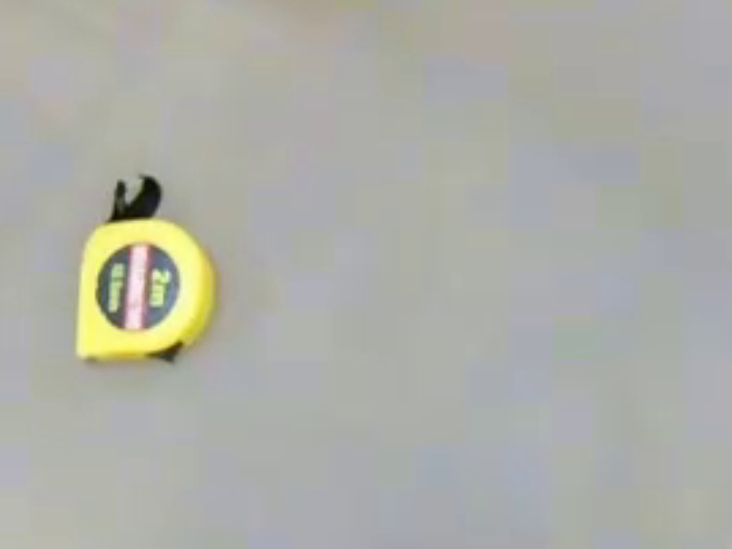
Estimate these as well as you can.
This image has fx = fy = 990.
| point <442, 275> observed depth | 44.2 cm |
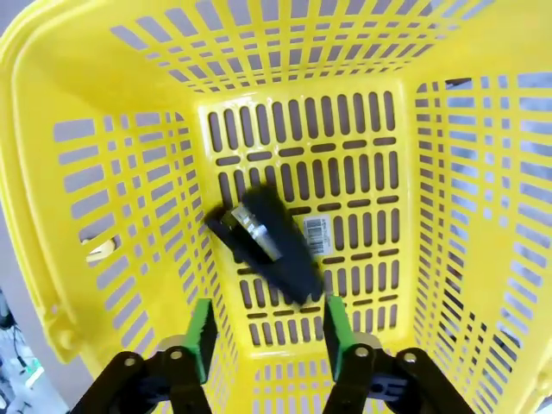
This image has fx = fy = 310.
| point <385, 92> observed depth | 23.1 cm |
